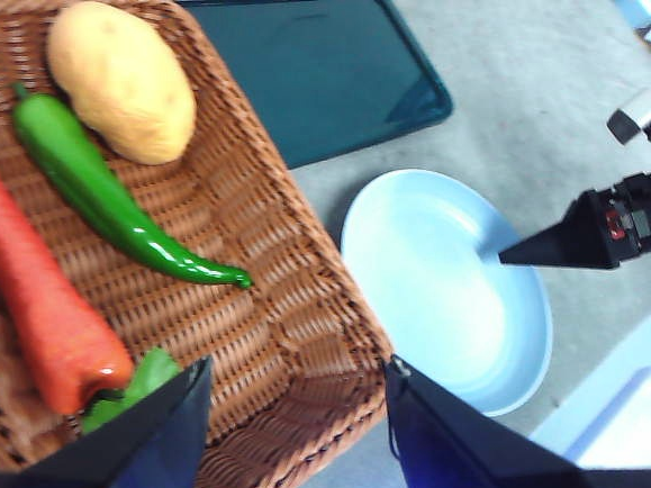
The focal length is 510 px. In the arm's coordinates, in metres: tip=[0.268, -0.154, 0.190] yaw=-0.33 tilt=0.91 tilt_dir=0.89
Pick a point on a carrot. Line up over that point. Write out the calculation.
Carrot: at (33, 298)
Where the gripper would land: (165, 459)
Gap right in the image: about -0.077 m
Gap up in the image: about 0.062 m
Image right, in the arm's axes = (cos(yaw), sin(yaw)) = (cos(-0.33), sin(-0.33)) = (0.946, -0.324)
Image up, in the arm's axes = (-sin(yaw), cos(yaw)) = (0.324, 0.946)
Move = gap right * image right + gap up * image up = -0.077 * (0.946, -0.324) + 0.062 * (0.324, 0.946) = (-0.053, 0.084) m
Target = tip + move = (0.268, -0.154) + (-0.053, 0.084) = (0.215, -0.070) m
Distance to move = sqrt((-0.053)^2 + 0.084^2) = 0.099 m
Lined up before moving (within 0.02 m)? 0.099 >= 0.02, so no
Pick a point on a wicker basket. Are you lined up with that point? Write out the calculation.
Wicker basket: at (279, 339)
Where the gripper would land: (165, 459)
Gap right in the image: about 0.062 m
Gap up in the image: about 0.074 m
Image right, in the arm's axes = (cos(yaw), sin(yaw)) = (cos(-0.33), sin(-0.33)) = (0.946, -0.324)
Image up, in the arm's axes = (-sin(yaw), cos(yaw)) = (0.324, 0.946)
Move = gap right * image right + gap up * image up = 0.062 * (0.946, -0.324) + 0.074 * (0.324, 0.946) = (0.083, 0.050) m
Target = tip + move = (0.268, -0.154) + (0.083, 0.050) = (0.351, -0.104) m
Distance to move = sqrt(0.083^2 + 0.050^2) = 0.097 m
Lined up (within 0.02 m)? 0.097 >= 0.02, so no
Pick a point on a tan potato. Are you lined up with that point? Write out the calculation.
Tan potato: at (123, 80)
Where the gripper would land: (165, 459)
Gap right in the image: about -0.058 m
Gap up in the image: about 0.180 m
Image right, in the arm's axes = (cos(yaw), sin(yaw)) = (cos(-0.33), sin(-0.33)) = (0.946, -0.324)
Image up, in the arm's axes = (-sin(yaw), cos(yaw)) = (0.324, 0.946)
Move = gap right * image right + gap up * image up = -0.058 * (0.946, -0.324) + 0.180 * (0.324, 0.946) = (0.003, 0.189) m
Target = tip + move = (0.268, -0.154) + (0.003, 0.189) = (0.271, 0.035) m
Distance to move = sqrt(0.003^2 + 0.189^2) = 0.189 m
Lined up (within 0.02 m)? 0.189 >= 0.02, so no
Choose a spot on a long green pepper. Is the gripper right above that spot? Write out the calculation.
Long green pepper: at (111, 204)
Where the gripper would land: (165, 459)
Gap right in the image: about -0.052 m
Gap up in the image: about 0.125 m
Image right, in the arm's axes = (cos(yaw), sin(yaw)) = (cos(-0.33), sin(-0.33)) = (0.946, -0.324)
Image up, in the arm's axes = (-sin(yaw), cos(yaw)) = (0.324, 0.946)
Move = gap right * image right + gap up * image up = -0.052 * (0.946, -0.324) + 0.125 * (0.324, 0.946) = (-0.009, 0.135) m
Target = tip + move = (0.268, -0.154) + (-0.009, 0.135) = (0.259, -0.019) m
Distance to move = sqrt((-0.009)^2 + 0.135^2) = 0.135 m
Lined up (within 0.02 m)? 0.135 >= 0.02, so no
